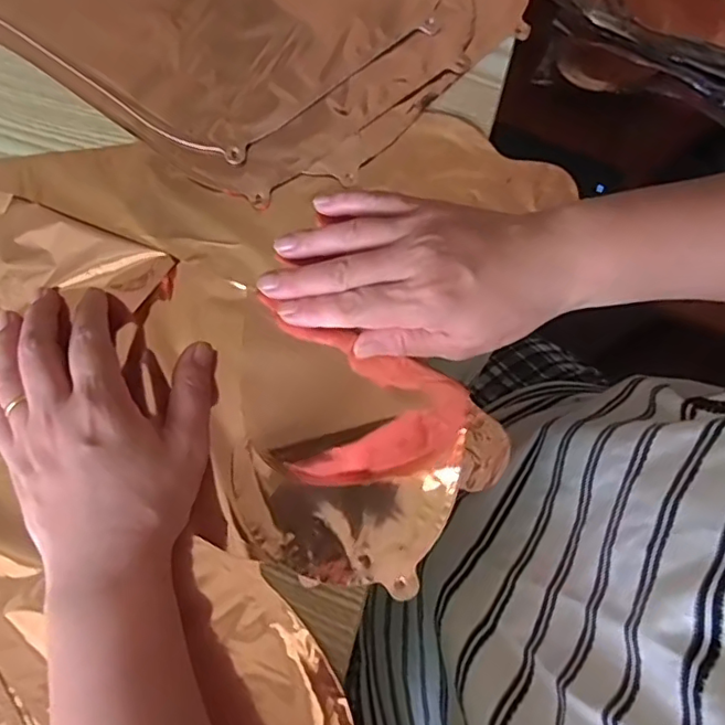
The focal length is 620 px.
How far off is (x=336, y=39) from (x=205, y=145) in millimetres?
113

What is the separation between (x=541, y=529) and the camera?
35.6 cm

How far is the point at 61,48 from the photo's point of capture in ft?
1.198

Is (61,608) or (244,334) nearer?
(61,608)

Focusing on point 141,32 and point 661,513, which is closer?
point 661,513

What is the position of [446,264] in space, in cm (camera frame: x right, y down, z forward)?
(4.0, -4.9, 30.3)

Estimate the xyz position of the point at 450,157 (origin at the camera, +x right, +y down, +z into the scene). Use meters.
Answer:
(0.053, -0.125, 0.372)

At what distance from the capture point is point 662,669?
0.235 meters

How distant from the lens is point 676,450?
0.292m

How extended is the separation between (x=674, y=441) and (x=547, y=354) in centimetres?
26.3

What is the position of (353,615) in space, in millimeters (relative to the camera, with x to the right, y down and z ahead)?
(-6, 124, 321)

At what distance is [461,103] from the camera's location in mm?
379

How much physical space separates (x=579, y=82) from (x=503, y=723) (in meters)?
0.679

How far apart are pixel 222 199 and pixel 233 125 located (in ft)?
0.158

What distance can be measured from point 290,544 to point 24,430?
140 mm

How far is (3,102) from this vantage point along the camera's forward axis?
14.01 inches

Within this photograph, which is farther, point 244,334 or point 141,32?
point 141,32

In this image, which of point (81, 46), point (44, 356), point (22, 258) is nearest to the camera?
point (44, 356)

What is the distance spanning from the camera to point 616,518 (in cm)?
29.9

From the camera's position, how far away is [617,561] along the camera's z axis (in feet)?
0.933

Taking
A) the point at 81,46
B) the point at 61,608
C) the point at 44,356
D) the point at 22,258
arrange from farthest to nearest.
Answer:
the point at 81,46
the point at 22,258
the point at 44,356
the point at 61,608

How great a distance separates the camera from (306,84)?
14.66 inches

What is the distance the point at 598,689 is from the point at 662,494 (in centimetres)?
8.1
